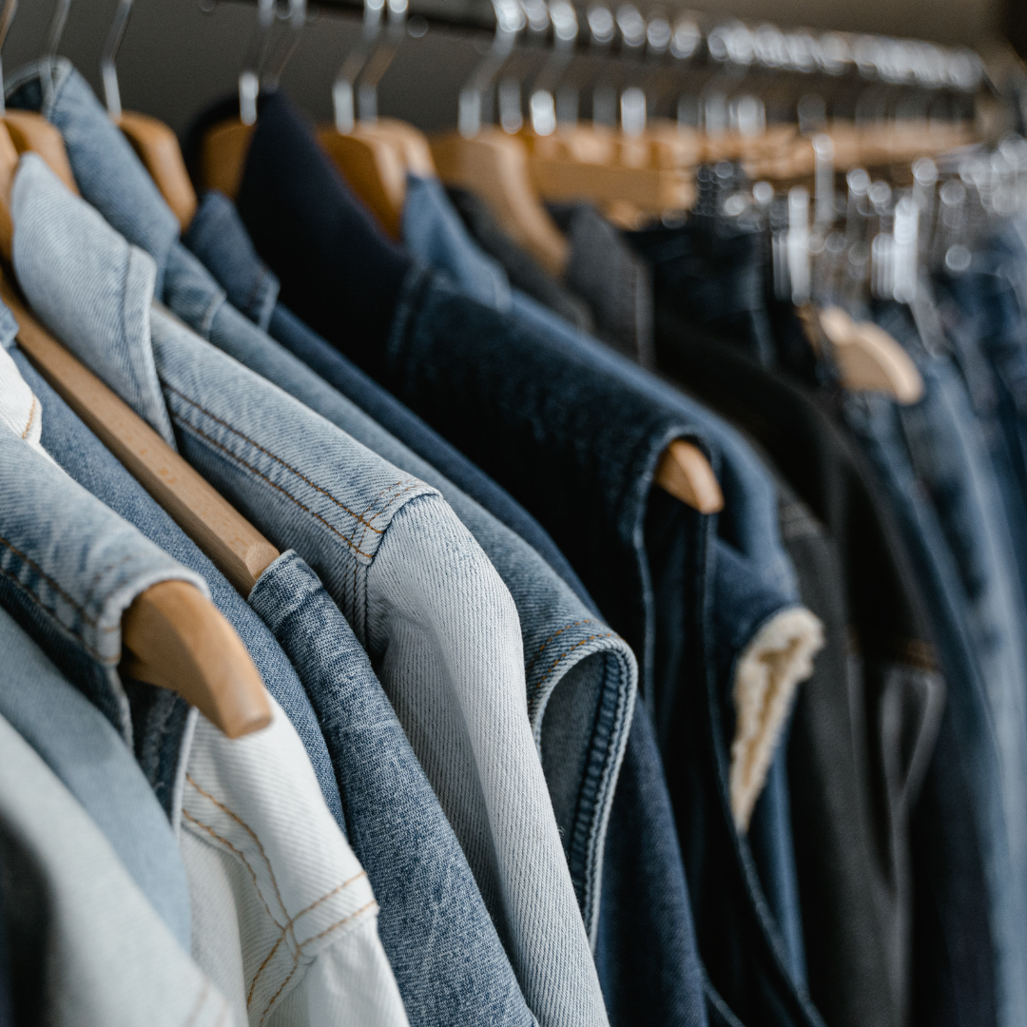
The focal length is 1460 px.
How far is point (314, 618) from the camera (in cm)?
36.5
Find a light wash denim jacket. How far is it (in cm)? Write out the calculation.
Location: (532, 582)
Edge pixels: (35, 69), (619, 765)
Span in pixels = √((619 - 35)² + (765 - 69)²) = 909 px
True span ≈ 25.5 cm
Depth = focal length · true span / span in pixels = 1460 · 25.5 / 909 = 41.0 cm
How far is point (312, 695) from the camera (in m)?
0.37
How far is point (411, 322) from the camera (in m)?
0.51
